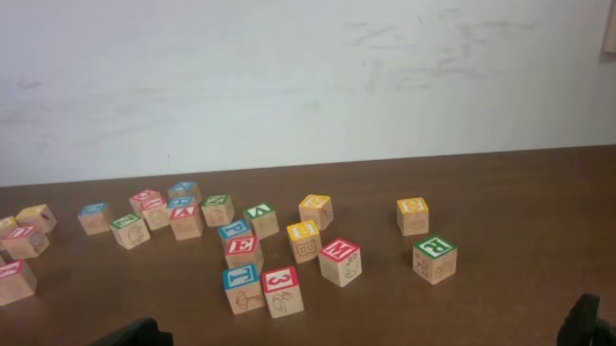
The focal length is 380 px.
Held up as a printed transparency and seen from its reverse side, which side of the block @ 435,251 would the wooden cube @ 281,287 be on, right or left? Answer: Right
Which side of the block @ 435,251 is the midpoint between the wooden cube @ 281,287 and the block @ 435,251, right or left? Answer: Left
